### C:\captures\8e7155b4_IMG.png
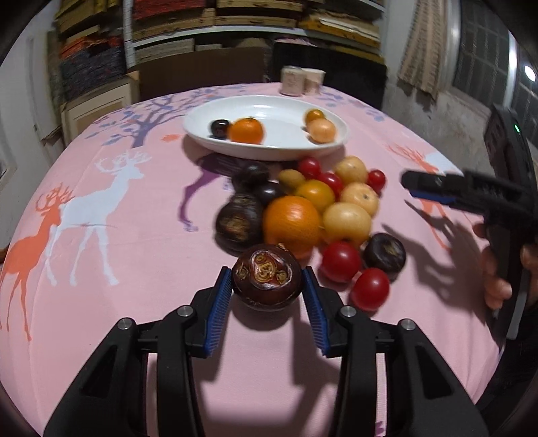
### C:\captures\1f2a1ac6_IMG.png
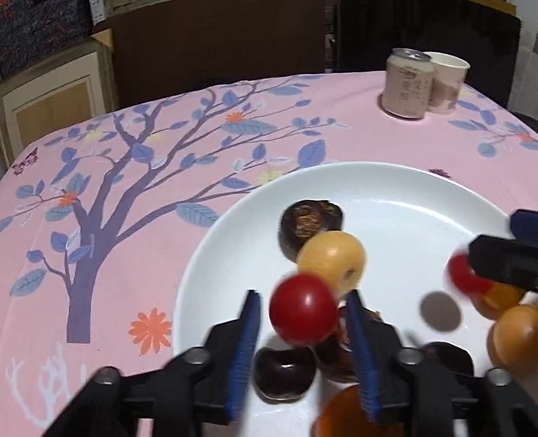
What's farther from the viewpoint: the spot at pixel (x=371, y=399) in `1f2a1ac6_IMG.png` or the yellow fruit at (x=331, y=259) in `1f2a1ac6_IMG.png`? The more distant is the yellow fruit at (x=331, y=259) in `1f2a1ac6_IMG.png`.
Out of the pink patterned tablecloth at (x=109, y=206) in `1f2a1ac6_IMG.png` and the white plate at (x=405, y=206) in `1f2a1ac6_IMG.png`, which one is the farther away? I'd go with the pink patterned tablecloth.
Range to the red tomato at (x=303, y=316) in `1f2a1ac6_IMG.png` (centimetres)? Somewhere near 10.2 centimeters.
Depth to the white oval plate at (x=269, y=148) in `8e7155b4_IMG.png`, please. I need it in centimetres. It's about 20.3 centimeters away.
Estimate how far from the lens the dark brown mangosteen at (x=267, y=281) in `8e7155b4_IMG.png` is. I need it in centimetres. Estimated at 10.5 centimeters.
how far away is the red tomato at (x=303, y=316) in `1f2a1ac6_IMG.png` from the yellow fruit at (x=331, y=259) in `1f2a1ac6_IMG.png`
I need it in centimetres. That's roughly 6.6 centimeters.
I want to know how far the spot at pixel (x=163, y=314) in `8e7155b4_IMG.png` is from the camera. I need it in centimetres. About 12.2 centimeters.
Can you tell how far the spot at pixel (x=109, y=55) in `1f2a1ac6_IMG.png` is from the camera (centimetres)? The spot at pixel (x=109, y=55) in `1f2a1ac6_IMG.png` sits about 90.1 centimeters away.
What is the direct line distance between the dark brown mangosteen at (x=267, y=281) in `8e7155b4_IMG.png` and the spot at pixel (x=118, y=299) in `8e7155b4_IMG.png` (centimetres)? Approximately 12.0 centimeters.
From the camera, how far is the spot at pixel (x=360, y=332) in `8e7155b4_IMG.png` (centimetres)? About 6.2 centimeters from the camera.
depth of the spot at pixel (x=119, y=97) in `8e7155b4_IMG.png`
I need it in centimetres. Estimated at 87.8 centimeters.
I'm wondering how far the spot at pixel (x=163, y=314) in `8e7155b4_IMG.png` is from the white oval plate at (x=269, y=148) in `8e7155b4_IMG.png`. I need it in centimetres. 17.9 centimeters
